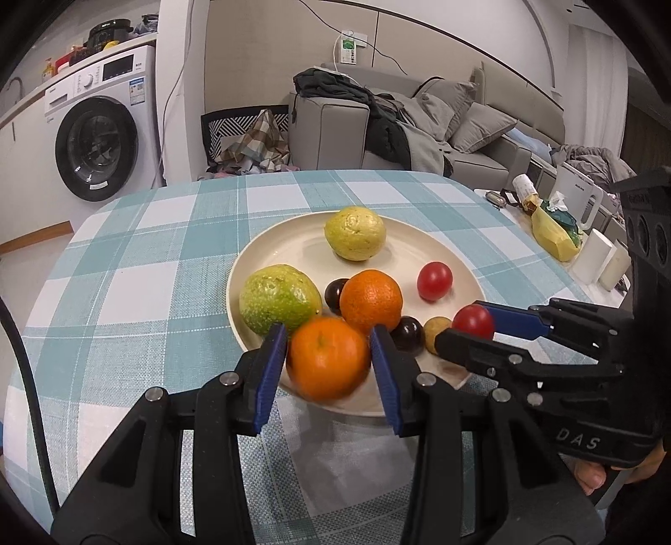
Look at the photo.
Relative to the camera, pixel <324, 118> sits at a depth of 79.0 cm.
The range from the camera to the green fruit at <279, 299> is 13.8 cm.
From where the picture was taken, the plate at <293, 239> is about 23.8 cm away.
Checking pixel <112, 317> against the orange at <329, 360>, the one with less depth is the orange at <329, 360>.
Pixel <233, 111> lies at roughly 124.7 cm from the camera.
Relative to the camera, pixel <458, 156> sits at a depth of 110.3 cm.
